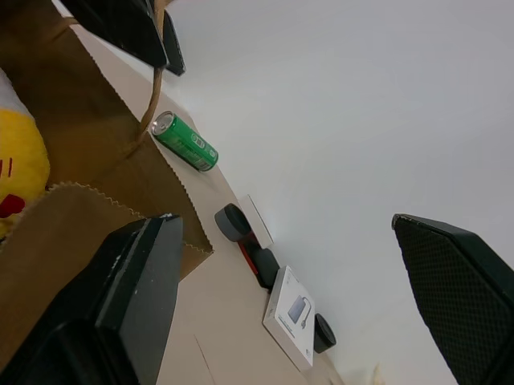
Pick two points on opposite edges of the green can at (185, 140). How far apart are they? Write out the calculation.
True size ≈ 5.6 cm
Opposite edges: (175, 153), (193, 131)
Size in the image = √((193 - 175)² + (153 - 131)²) = 28 px
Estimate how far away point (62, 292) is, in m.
0.06
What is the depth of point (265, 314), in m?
0.51
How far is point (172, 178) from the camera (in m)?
0.15
